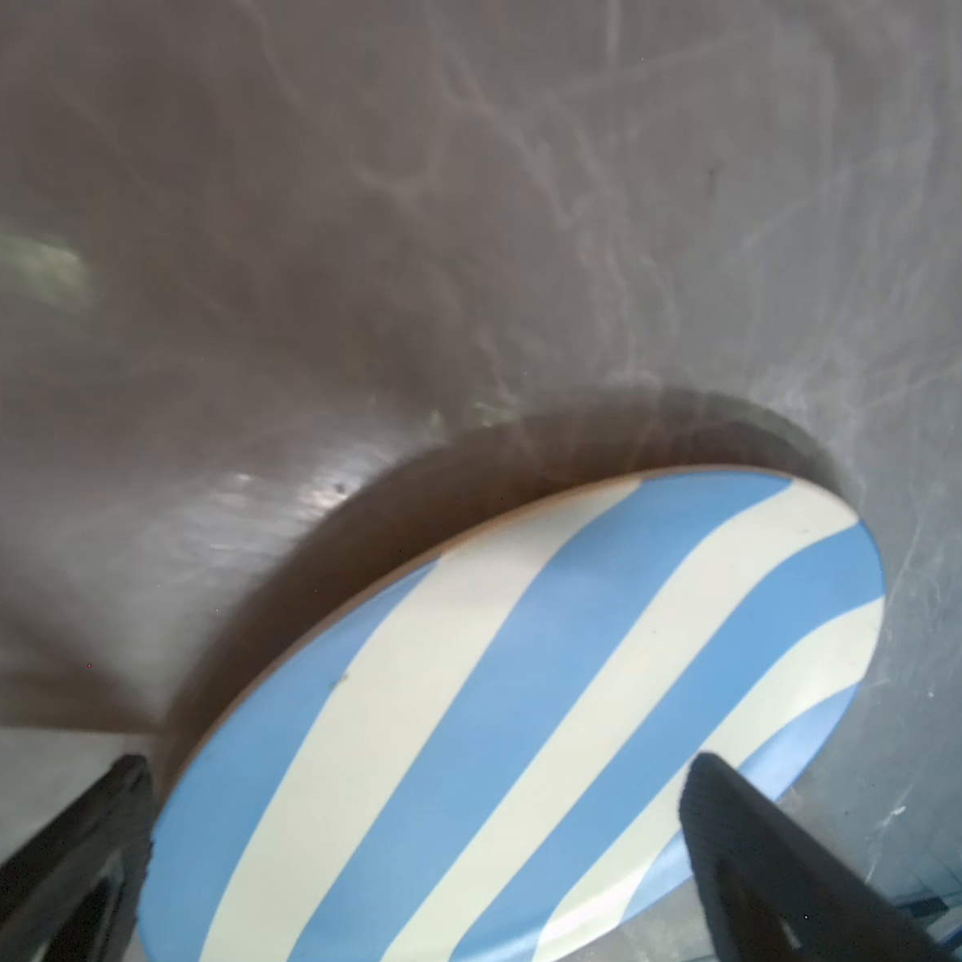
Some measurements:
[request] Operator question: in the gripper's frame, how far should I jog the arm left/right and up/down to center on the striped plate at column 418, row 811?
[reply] left 2 millimetres; down 40 millimetres
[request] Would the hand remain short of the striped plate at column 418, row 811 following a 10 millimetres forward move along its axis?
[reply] yes
